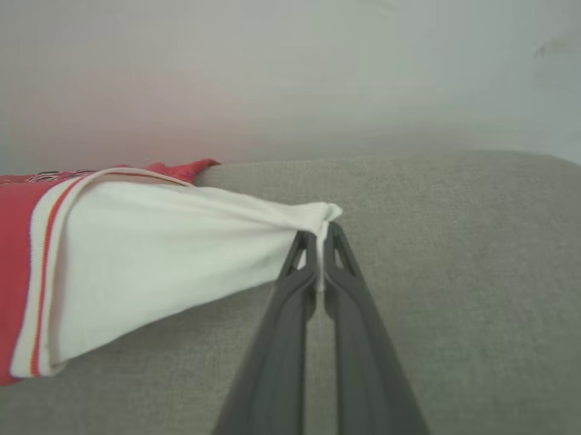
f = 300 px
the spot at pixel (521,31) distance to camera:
28.7 cm.
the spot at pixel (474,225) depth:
21.5 cm.
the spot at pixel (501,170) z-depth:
25.2 cm.
